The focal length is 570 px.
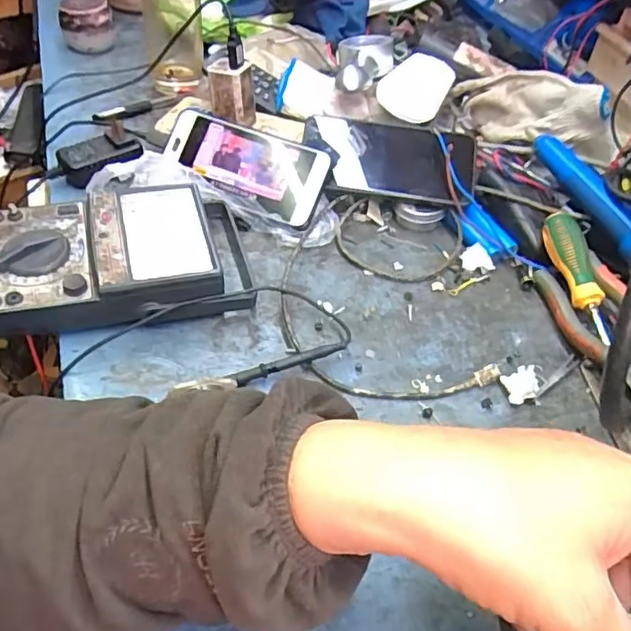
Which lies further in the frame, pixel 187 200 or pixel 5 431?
pixel 187 200

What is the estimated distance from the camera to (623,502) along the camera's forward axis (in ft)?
0.688

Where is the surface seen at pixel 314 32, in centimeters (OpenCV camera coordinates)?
(-0.2, -37.0, 75.2)

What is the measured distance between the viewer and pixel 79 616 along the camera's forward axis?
0.830 feet

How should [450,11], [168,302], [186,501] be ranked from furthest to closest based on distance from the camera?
[450,11], [168,302], [186,501]

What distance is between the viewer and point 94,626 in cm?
25.5

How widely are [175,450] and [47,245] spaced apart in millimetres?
255

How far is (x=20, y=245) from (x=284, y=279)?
202mm

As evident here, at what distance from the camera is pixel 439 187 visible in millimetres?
535

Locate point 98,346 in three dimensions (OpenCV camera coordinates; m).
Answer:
(-0.157, 0.023, 0.417)

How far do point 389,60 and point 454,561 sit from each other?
0.590 m

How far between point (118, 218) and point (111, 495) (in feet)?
0.893

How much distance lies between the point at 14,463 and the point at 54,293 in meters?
0.168

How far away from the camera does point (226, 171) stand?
0.539m

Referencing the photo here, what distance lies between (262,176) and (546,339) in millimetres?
288

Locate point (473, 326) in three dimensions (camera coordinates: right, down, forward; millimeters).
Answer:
(129, 9, 471)

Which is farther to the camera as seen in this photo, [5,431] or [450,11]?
[450,11]

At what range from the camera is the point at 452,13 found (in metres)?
0.811

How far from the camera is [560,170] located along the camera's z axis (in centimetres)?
53.1

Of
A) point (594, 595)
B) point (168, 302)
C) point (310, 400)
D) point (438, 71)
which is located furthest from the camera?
point (438, 71)

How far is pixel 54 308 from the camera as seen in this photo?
0.399 meters

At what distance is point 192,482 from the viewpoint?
9.19 inches

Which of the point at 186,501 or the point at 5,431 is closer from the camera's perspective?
the point at 186,501
